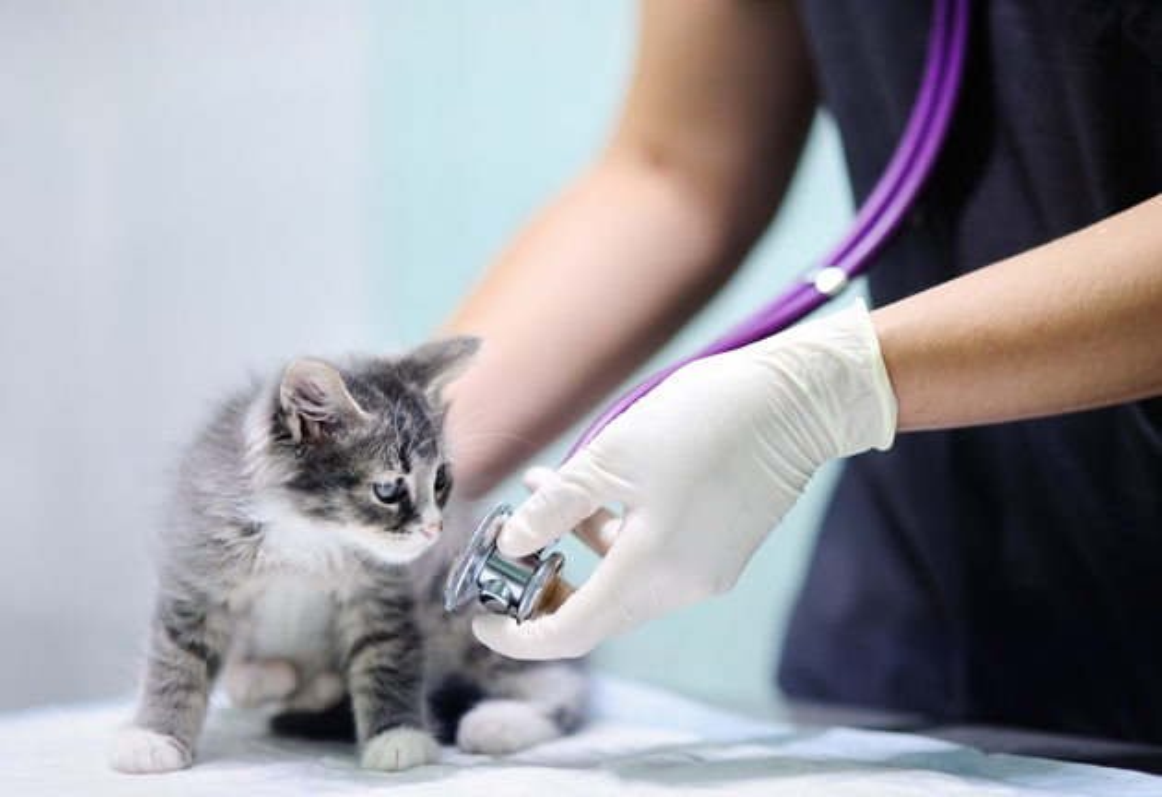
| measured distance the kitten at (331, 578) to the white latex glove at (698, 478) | 160 millimeters. |
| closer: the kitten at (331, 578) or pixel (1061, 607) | The kitten at (331, 578). |
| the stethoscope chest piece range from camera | 487 millimeters. |
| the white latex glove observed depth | 481 millimeters. |
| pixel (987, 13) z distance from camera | 607 millimeters. |
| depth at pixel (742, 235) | 698 millimeters. |
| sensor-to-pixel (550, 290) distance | 640 millimeters. |
